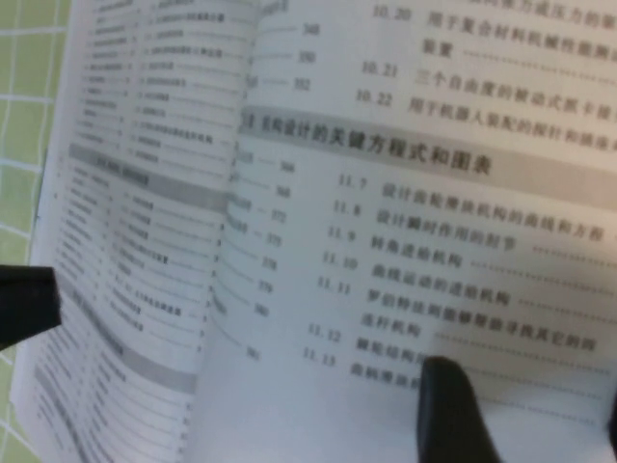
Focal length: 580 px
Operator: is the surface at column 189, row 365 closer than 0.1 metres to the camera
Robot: no
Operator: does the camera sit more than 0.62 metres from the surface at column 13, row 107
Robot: no
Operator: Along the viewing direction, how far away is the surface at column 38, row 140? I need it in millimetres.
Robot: 339 millimetres
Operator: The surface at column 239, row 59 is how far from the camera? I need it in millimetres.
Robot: 193 millimetres
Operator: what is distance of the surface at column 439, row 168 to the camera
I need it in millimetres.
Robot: 155 millimetres
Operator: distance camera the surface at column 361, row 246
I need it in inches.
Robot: 6.4 inches
